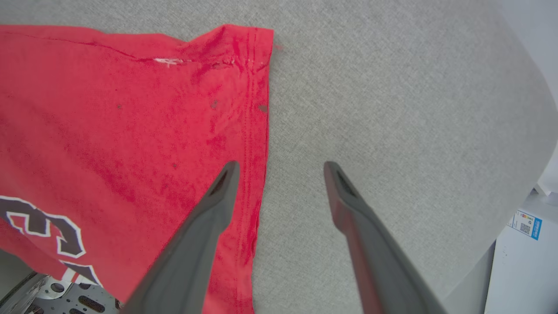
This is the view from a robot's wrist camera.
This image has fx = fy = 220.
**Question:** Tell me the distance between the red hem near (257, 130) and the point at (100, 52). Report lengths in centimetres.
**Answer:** About 13.0 centimeters

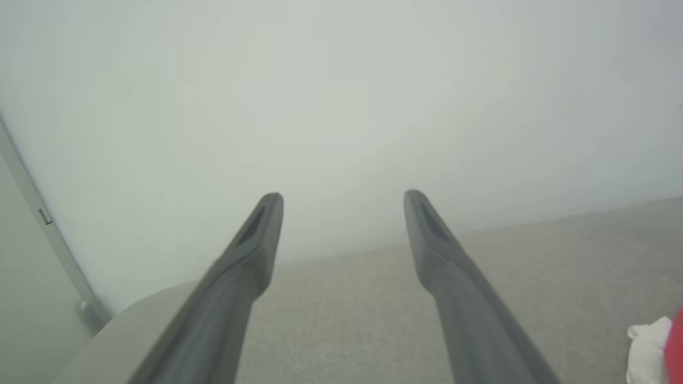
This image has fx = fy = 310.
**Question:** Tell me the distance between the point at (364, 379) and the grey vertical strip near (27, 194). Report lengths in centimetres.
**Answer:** About 73.6 centimeters

